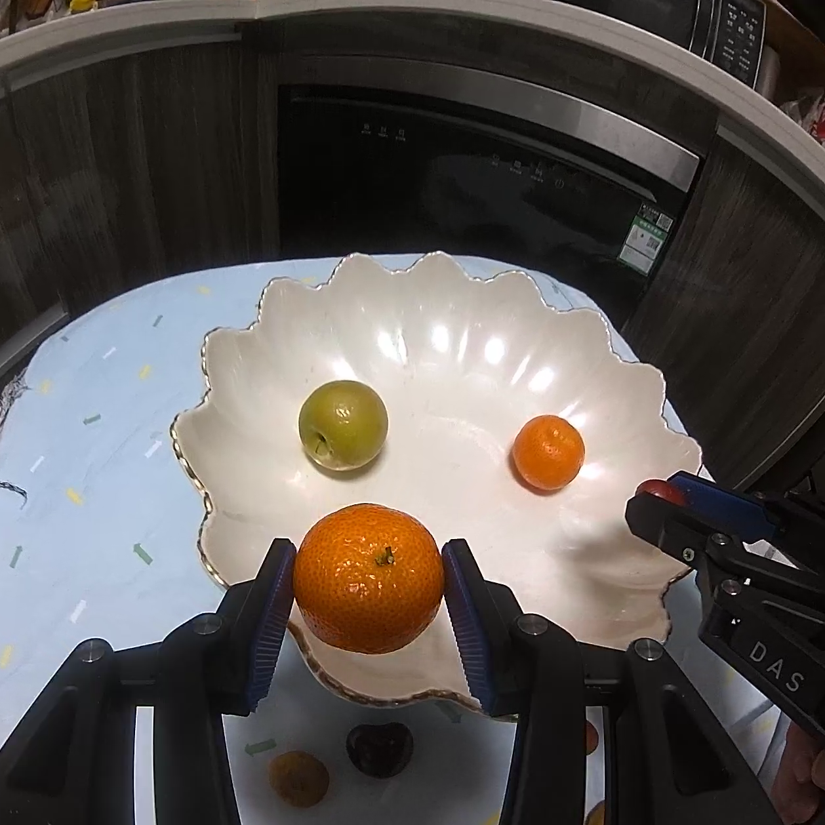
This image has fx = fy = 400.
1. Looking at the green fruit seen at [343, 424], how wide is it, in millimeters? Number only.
47
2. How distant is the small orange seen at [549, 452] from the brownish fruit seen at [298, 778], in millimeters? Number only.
205
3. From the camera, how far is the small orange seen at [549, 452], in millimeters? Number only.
209
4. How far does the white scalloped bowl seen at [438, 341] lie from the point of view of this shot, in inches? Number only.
11.0
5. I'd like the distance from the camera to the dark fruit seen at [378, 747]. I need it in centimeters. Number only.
13.1
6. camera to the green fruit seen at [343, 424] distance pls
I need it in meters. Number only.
0.198
